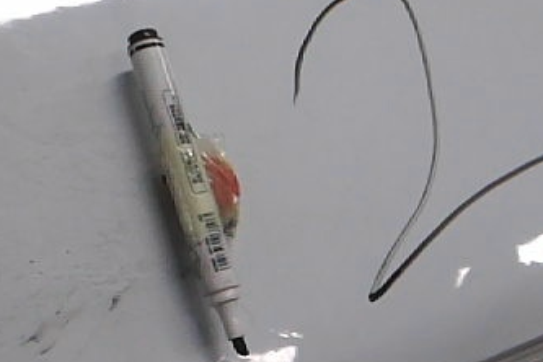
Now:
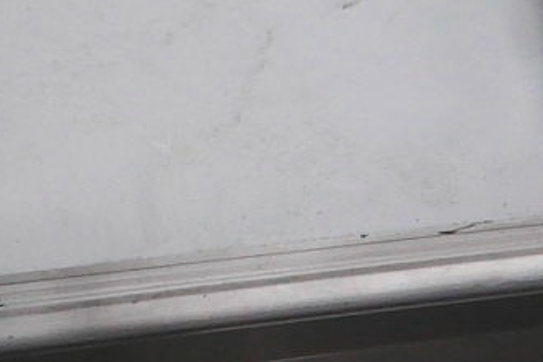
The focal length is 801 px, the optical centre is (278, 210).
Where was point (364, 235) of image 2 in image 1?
out of view
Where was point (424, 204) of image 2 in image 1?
out of view
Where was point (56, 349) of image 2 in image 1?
out of view
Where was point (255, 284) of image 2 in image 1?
out of view
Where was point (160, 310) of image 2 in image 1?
out of view
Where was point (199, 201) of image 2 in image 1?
out of view
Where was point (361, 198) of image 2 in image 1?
out of view
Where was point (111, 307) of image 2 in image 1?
out of view
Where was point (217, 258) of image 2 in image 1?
out of view
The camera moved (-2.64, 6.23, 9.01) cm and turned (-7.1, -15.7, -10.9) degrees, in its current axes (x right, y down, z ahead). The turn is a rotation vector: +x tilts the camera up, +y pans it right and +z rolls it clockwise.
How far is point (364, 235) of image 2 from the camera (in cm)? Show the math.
Same point in image 1: out of view, so can't triangulate
Depth by eye ≈ 22.1 cm
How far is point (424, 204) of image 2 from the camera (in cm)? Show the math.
Same point in image 1: out of view, so can't triangulate
Depth by eye ≈ 22.3 cm
